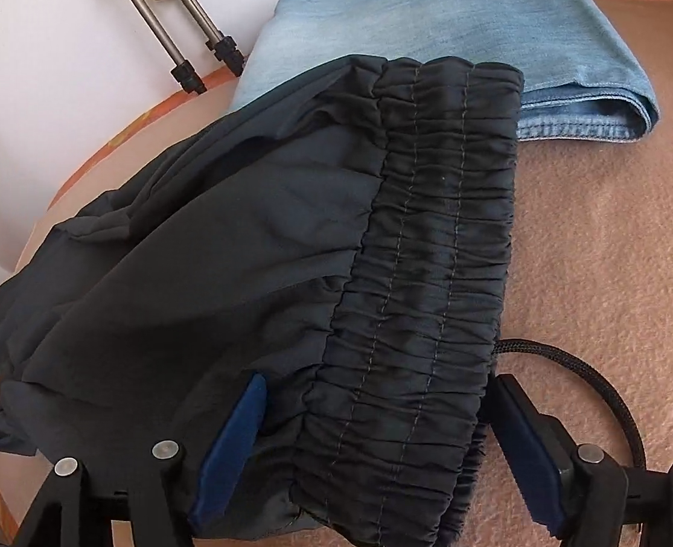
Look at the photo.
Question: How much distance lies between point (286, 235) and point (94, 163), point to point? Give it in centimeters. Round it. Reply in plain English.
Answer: About 63cm, straight-line.

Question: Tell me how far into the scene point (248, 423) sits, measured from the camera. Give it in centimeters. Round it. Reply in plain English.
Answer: Approximately 9cm.

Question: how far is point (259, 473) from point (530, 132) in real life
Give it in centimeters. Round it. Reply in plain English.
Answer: approx 17cm

